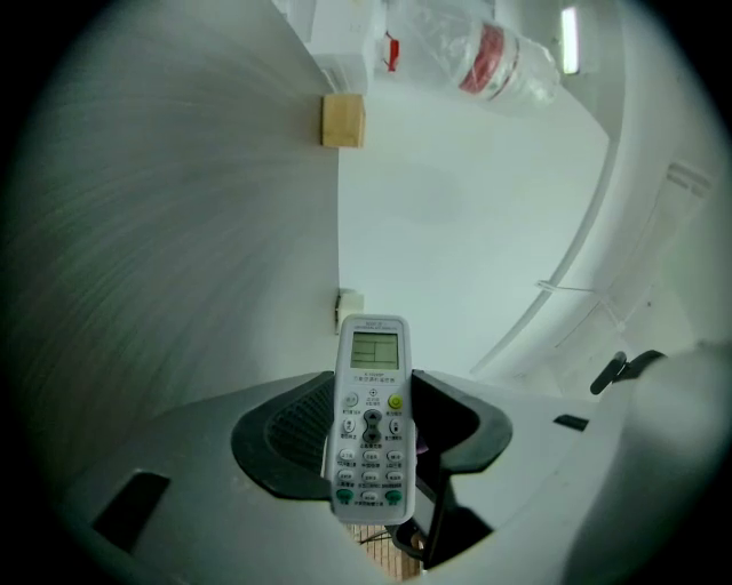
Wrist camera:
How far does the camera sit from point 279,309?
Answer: Approx. 225 millimeters.
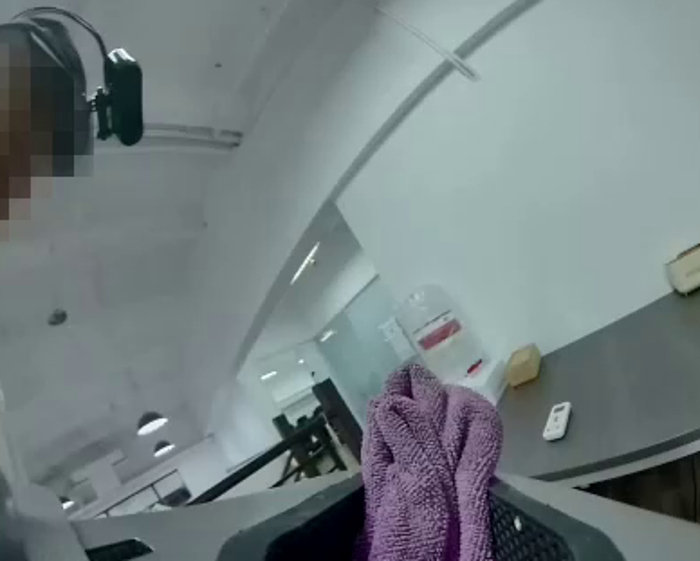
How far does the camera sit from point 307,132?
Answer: Approx. 1775 millimeters.
